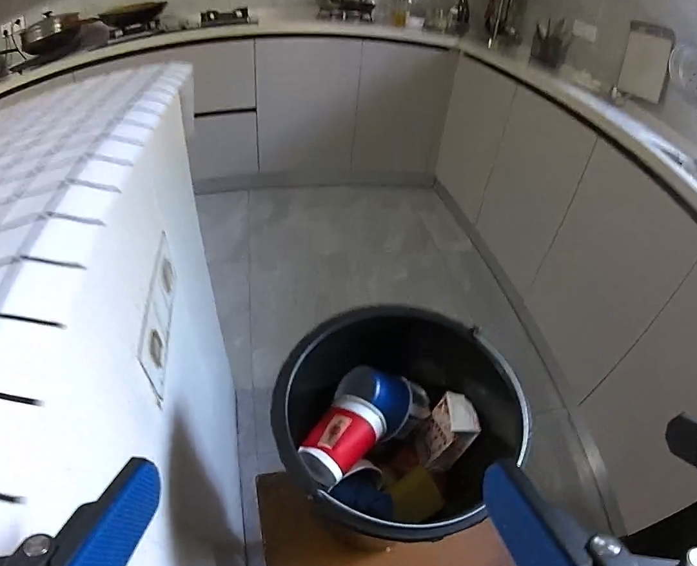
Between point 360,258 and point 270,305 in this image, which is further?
point 360,258

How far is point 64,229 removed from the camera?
17.5 centimetres

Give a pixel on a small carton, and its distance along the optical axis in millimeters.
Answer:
[449,429], 403 millimeters

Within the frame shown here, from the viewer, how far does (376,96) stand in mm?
1619

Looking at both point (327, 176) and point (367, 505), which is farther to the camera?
point (327, 176)

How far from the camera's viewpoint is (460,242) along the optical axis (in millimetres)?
1696

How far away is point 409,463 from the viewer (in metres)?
0.454

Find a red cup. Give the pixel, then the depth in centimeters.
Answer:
[343, 439], 37.0 centimeters

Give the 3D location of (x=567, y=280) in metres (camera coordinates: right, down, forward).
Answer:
(0.675, -0.033, 1.089)

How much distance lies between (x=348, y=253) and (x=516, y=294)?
661 mm

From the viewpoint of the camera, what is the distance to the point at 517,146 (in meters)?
1.257

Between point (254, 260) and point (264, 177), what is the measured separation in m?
0.546

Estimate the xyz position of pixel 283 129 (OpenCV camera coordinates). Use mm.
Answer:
(-274, -692, 1654)

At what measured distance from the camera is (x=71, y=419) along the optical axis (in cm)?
13.2

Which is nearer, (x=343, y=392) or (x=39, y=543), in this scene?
(x=39, y=543)

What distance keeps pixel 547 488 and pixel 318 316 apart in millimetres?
905

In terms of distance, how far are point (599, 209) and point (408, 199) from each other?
42.72 inches

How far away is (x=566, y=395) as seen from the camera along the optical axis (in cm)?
109.5

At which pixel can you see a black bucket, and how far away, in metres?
(450, 363), 0.430 metres

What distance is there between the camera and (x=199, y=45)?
1288 millimetres

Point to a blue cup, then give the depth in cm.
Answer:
(382, 390), 40.7 cm
